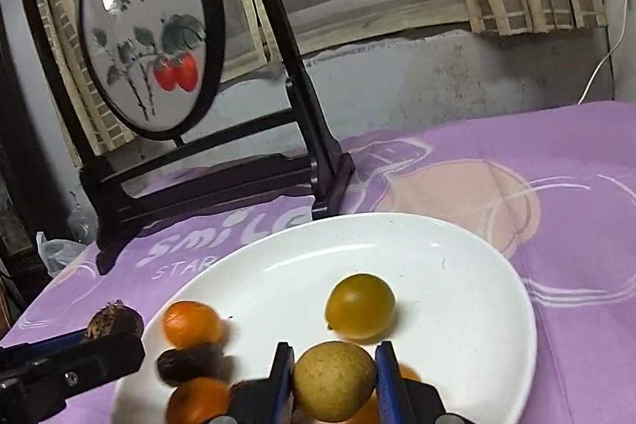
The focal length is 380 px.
Imagine the robot picked up the small orange near (193, 324) and placed it at the yellow-green fruit near (333, 373). Would it have moved the object closer to the camera or farther from the camera?
[1] farther [2] closer
Answer:
2
Is the yellow-green fruit near (333, 373) narrow enough to fit between the fingers when they open to 1 cm?
[1] Yes [2] No
Answer:
2
For the yellow-green fruit near (333, 373) to end up at the small orange near (193, 324), does it shift right or left?
[1] left [2] right
Answer:
1
